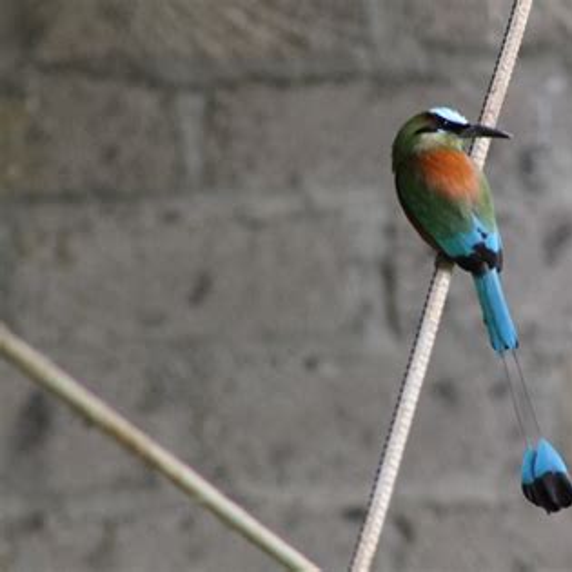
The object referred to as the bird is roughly 0.3 meters long.
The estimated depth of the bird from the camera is 1.8 meters.
